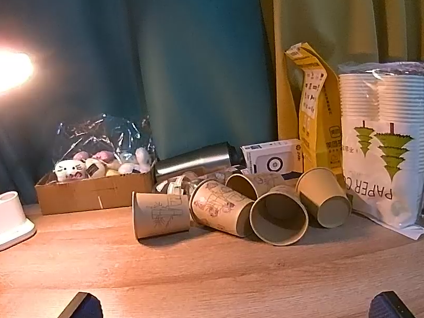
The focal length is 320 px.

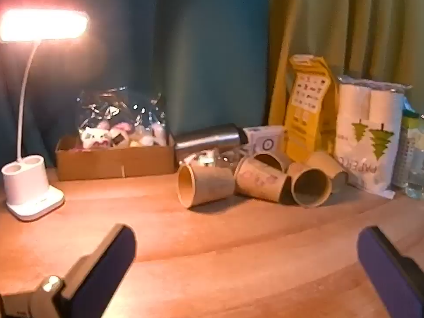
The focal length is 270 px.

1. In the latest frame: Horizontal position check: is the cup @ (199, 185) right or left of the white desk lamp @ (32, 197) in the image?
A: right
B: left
A
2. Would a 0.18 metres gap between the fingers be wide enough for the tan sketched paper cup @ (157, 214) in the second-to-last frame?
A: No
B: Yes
B
